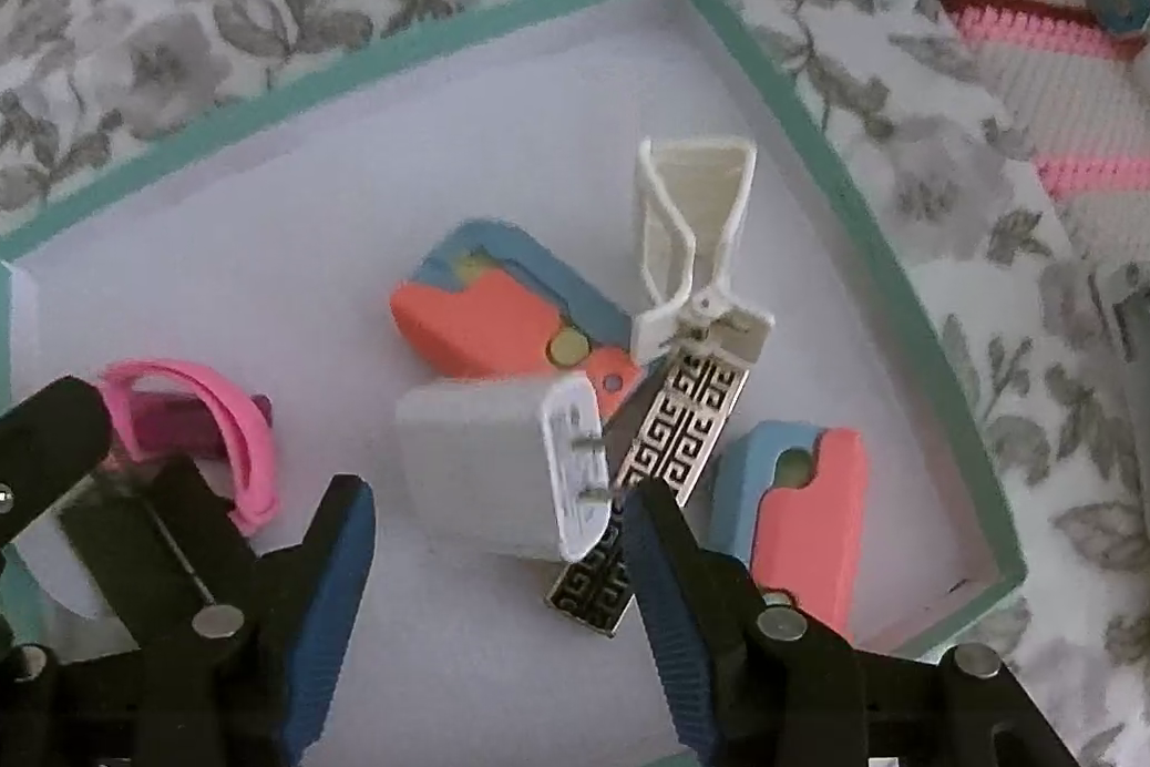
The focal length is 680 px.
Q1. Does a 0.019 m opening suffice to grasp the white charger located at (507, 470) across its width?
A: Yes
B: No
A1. B

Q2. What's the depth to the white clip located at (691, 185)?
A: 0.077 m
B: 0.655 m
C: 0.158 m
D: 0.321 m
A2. C

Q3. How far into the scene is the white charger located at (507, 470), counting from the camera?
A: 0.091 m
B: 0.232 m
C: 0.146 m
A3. C

